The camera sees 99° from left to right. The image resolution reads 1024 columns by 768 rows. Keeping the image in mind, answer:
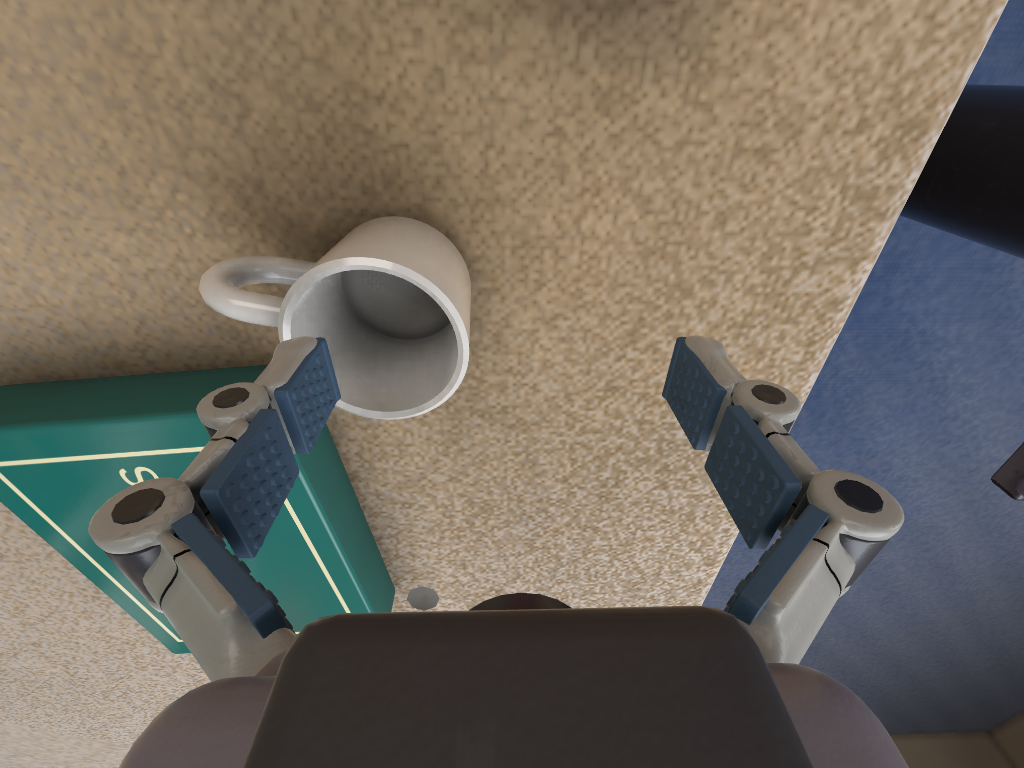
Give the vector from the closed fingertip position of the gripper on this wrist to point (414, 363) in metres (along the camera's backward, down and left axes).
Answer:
(-0.058, -0.003, 0.041)

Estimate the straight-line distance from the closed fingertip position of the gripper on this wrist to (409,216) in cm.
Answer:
9.1

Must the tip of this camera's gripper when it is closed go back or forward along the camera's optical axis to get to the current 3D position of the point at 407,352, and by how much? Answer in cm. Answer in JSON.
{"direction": "forward", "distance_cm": 6.6}

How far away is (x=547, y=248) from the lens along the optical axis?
198 mm

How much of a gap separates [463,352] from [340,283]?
79 millimetres

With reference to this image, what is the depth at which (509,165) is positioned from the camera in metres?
0.18

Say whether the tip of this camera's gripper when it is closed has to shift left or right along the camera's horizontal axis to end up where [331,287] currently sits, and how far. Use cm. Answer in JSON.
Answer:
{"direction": "left", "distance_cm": 7.4}

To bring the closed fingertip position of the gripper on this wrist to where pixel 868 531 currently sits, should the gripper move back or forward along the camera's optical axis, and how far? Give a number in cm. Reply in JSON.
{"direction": "back", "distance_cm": 6.2}

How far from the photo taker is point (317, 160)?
0.17m

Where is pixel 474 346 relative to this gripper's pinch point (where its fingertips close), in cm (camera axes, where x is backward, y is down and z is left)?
(-8.6, -1.4, 1.7)

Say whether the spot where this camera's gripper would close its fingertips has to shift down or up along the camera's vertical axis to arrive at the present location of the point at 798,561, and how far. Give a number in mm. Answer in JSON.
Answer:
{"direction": "down", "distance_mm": 35}

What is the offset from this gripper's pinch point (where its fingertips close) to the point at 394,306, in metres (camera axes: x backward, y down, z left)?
(-0.065, -0.030, 0.052)

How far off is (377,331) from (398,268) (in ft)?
0.26

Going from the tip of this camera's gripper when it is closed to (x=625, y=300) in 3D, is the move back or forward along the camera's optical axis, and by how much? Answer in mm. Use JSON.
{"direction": "forward", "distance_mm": 74}

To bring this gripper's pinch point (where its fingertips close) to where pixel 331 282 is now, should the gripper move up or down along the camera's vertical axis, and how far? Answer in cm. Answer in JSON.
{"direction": "up", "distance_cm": 3.7}

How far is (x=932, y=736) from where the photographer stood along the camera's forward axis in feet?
11.19

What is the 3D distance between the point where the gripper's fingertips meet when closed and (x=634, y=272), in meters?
0.10

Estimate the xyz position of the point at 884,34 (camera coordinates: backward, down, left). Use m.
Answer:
(-0.157, -0.125, -0.133)

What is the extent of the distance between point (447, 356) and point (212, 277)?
0.09m

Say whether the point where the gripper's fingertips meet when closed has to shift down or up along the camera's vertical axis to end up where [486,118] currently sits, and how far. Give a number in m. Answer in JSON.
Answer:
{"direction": "up", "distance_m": 0.096}
